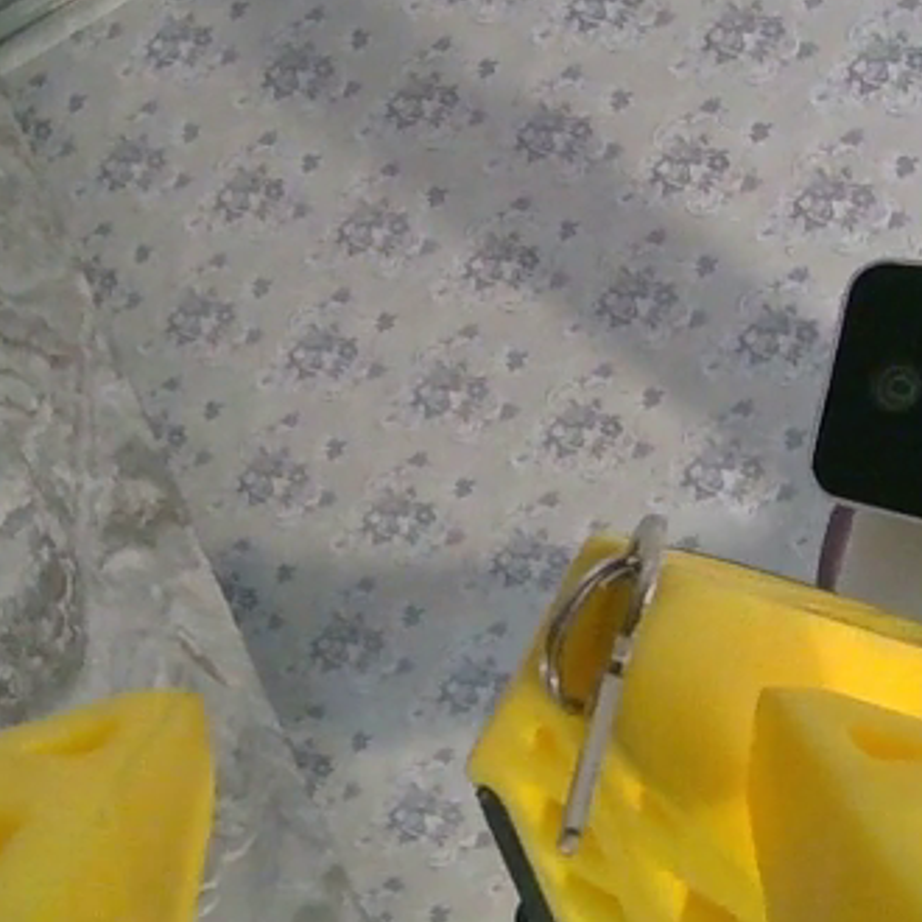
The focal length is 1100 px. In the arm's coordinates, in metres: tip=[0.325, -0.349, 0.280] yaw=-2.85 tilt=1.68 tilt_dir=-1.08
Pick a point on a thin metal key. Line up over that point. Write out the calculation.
Thin metal key: pixel (638, 565)
Going straight down, the gripper lands at: (478, 749)
Gap right in the picture ≈ -0.002 m
Gap up in the picture ≈ 0.013 m
Picture right, in the arm's axes = (cos(yaw), sin(yaw)) = (cos(-2.85), sin(-2.85)) = (-0.958, -0.287)
Picture up, in the arm's axes = (-sin(yaw), cos(yaw)) = (0.287, -0.958)
Move = gap right * picture right + gap up * picture up = -0.002 * (-0.958, -0.287) + 0.013 * (0.287, -0.958) = (0.006, -0.012) m
New position = tip + move = (0.325, -0.349) + (0.006, -0.012) = (0.331, -0.361) m
Length of the move = sqrt(0.006^2 + (-0.012)^2) = 0.013 m
Lined up before the move (within 0.02 m)? 0.013 < 0.02, so yes
